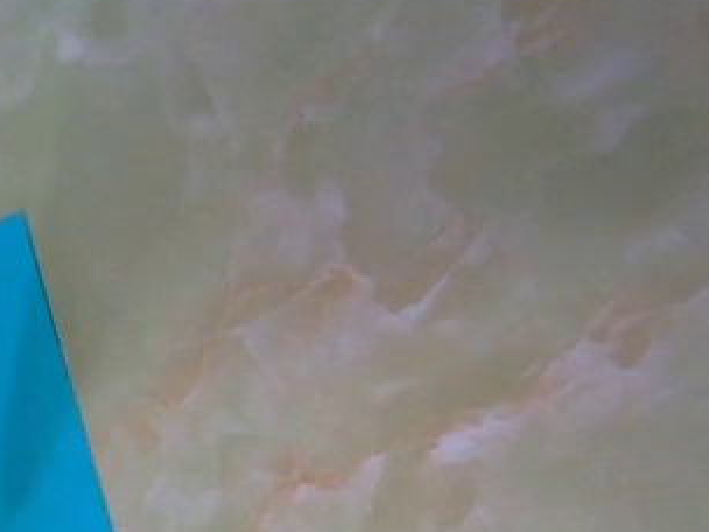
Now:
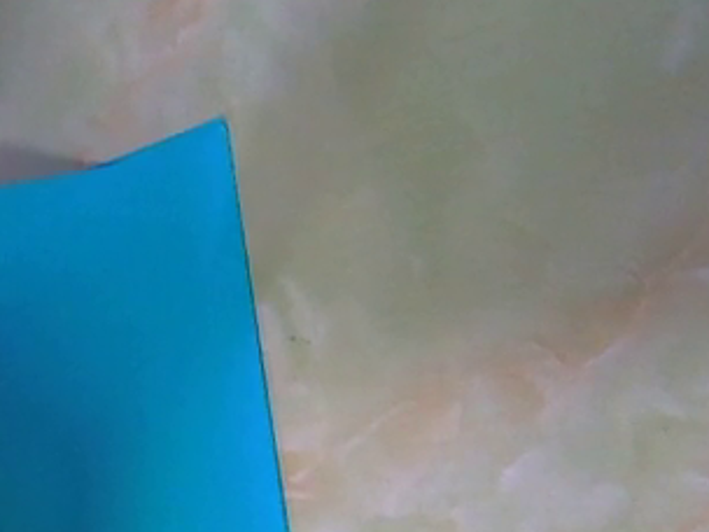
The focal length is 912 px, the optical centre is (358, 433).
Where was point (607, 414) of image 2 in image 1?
[200, 439]
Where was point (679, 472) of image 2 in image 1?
[249, 471]
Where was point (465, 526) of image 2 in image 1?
out of view
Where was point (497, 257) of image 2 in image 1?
[113, 339]
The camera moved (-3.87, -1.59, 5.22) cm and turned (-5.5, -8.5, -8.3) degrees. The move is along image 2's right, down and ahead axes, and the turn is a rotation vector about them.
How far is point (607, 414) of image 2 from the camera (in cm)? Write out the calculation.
Same point in image 1: (200, 439)
Lens distortion: small
Without the rotation = (200, 439) rotated by (5.5, 8.5, 8.3) degrees = (343, 339)
Disparity in x = 343 − 607 = -264 px
Pixels from centre = 343 − 358 = -15 px
Depth = (focal length × move right − pixels from centre × move ahead) ÷ disparity = (912 × (-3.87) − (-15) × 5.22) ÷ (-264) = (-3529.44 − (-78.3)) ÷ (-264) = -3451.14 ÷ (-264) = 13.1 cm
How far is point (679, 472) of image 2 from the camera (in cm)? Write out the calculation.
Same point in image 1: (249, 471)
Lens distortion: small
Without the rotation = (249, 471) rotated by (5.5, 8.5, 8.3) degrees = (386, 377)
Disparity in x = 386 − 679 = -293 px
Pixels from centre = 386 − 358 = 28 px
Depth = (focal length × move right − pixels from centre × move ahead) ÷ disparity = (912 × (-3.87) − 28 × 5.22) ÷ (-293) = (-3529.44 − 146.16) ÷ (-293) = -3675.6 ÷ (-293) = 12.5 cm
